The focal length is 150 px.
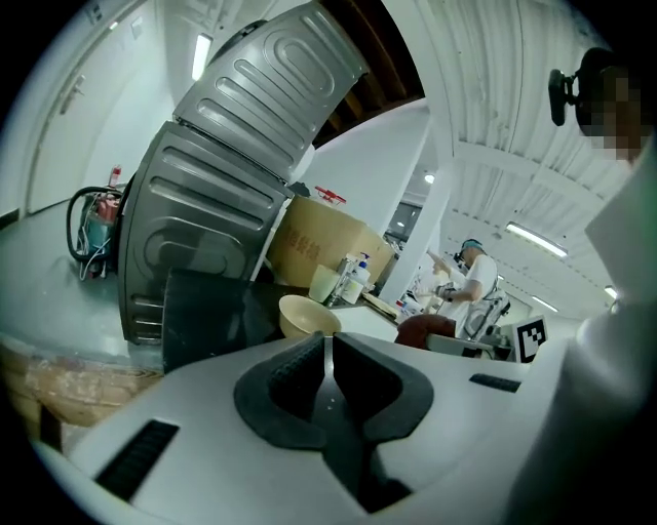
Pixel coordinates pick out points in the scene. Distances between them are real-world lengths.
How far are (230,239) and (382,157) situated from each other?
1.491m

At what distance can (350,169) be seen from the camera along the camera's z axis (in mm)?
1481

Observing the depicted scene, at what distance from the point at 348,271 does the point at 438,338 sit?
41.2 cm

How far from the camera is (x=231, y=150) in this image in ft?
1.272

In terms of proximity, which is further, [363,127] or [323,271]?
[363,127]

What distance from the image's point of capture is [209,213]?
43.1 centimetres

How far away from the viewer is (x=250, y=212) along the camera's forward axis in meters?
0.533

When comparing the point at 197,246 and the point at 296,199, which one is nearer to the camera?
the point at 197,246

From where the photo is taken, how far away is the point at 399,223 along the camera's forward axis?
5.056 m

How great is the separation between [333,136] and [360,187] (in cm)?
87.7

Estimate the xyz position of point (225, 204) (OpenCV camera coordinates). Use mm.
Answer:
(-354, -187, 456)

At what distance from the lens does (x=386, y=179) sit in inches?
48.71

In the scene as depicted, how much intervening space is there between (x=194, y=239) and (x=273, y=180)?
1.158 ft

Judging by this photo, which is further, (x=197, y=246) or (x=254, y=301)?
(x=197, y=246)

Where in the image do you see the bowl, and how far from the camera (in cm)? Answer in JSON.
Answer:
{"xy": [308, 314], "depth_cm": 30.5}

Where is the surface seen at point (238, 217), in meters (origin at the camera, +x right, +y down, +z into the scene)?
(-0.330, -0.152, 0.509)

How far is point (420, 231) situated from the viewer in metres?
1.792

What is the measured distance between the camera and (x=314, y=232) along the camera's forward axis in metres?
0.756
